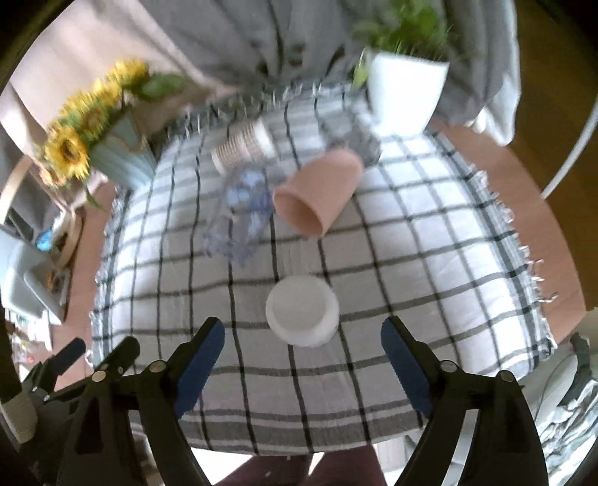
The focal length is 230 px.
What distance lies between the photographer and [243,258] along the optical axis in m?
0.248

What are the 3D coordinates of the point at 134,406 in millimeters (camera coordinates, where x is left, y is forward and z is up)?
(63, 55, -57)

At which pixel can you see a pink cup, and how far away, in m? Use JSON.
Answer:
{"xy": [318, 190], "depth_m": 0.231}

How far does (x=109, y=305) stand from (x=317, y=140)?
0.463m

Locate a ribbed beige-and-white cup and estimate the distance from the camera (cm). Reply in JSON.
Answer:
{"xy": [243, 148], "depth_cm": 30.4}

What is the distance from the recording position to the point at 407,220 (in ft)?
0.896

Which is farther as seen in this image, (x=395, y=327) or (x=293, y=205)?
(x=293, y=205)

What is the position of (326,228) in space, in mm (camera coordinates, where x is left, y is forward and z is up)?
(-26, 246, 30)

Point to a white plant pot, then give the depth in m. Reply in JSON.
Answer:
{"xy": [404, 93], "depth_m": 0.262}

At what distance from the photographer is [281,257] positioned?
0.278 m

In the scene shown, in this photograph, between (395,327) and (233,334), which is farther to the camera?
(233,334)

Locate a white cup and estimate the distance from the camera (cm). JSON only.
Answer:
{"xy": [302, 311], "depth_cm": 18.3}

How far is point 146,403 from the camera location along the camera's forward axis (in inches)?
1.99

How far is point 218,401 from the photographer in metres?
0.214

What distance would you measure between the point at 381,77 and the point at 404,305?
0.328m

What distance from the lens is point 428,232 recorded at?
10.29 inches

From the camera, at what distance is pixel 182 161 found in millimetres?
401

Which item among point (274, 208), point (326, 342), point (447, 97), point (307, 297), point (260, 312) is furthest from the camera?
point (447, 97)

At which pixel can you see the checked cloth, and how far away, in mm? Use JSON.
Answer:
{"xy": [411, 261], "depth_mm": 250}

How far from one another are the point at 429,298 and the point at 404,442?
0.169 m

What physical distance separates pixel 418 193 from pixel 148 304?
0.421m

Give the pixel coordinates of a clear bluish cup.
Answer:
[243,213]

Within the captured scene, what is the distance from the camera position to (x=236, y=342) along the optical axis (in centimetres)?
24.2
